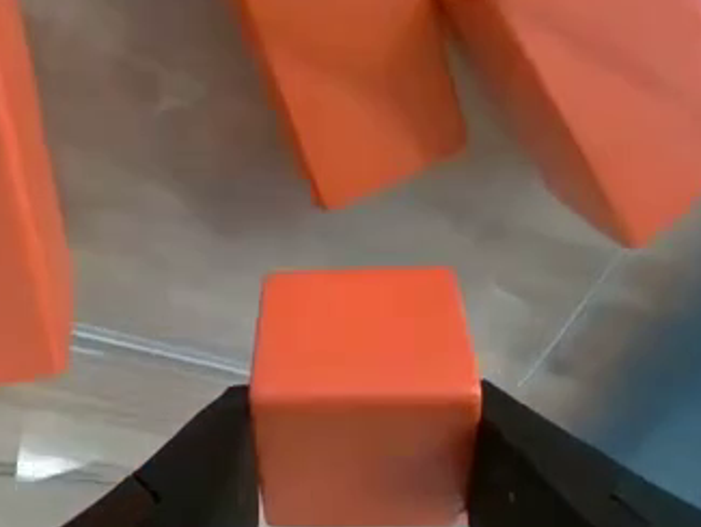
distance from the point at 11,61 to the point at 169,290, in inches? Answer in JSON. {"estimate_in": 2.6}
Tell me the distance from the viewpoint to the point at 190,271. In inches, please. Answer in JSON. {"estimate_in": 5.9}
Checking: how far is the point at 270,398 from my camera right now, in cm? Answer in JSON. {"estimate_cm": 8.6}
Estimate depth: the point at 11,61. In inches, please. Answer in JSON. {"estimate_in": 3.7}
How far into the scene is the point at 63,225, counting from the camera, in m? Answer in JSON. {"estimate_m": 0.134}
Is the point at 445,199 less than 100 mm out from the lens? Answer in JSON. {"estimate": false}
